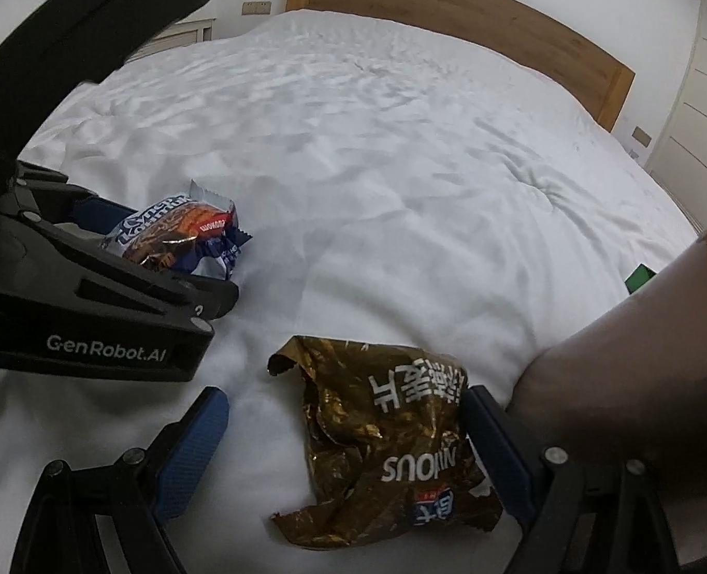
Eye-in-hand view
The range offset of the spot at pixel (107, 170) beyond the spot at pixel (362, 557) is 90mm.
